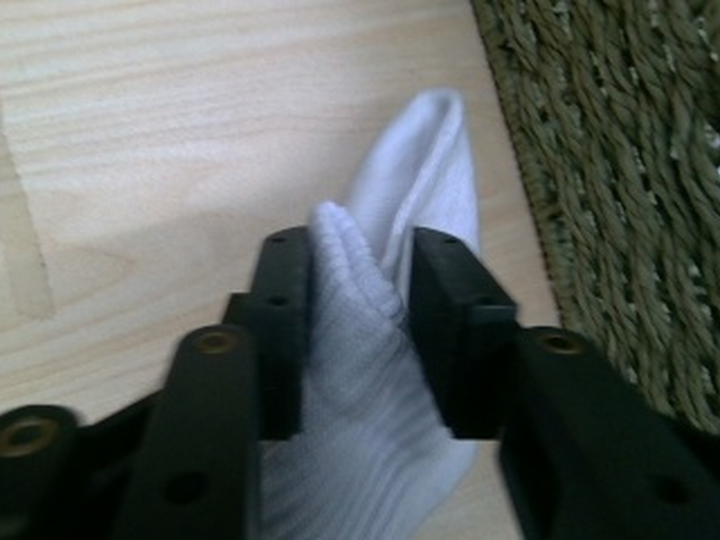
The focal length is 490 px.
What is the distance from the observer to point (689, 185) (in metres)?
0.11

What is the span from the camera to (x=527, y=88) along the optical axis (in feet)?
0.49

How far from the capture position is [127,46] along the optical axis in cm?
14.1

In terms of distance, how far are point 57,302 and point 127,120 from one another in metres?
0.06

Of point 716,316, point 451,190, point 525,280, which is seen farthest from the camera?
point 525,280

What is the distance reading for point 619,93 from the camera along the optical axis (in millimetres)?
120

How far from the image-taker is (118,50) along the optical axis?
14.1 centimetres

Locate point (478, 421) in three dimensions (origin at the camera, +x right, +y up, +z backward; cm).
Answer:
(2.1, -2.7, -8.7)

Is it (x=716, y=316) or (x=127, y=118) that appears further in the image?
(x=127, y=118)

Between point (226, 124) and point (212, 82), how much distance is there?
14 mm

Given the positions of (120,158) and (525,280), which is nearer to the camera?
(120,158)

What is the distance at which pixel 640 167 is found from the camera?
0.394ft

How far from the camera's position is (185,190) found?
14.2 centimetres

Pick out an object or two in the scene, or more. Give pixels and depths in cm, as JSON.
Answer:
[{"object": "pale grey ribbed cotton sock", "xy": [379, 338], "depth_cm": 10.1}]

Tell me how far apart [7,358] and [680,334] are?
173 mm

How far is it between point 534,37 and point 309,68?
2.63 inches

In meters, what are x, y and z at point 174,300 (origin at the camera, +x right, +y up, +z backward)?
(-0.054, -0.009, -0.138)

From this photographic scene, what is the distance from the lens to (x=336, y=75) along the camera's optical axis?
0.16m
